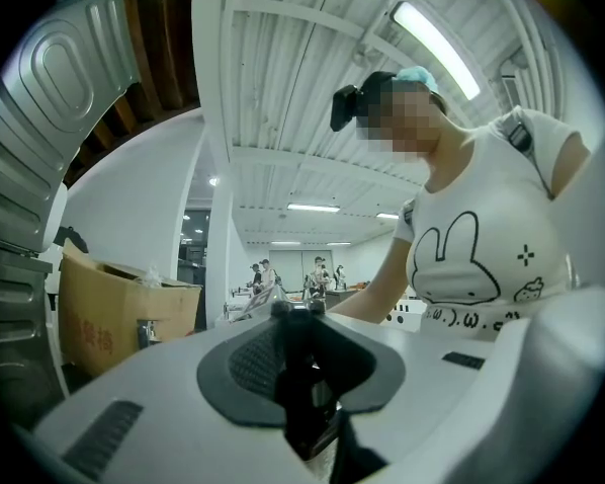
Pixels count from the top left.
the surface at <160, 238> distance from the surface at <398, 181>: 3.77 metres
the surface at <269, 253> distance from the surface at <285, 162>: 3.37 metres
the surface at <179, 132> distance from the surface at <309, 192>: 2.52 metres
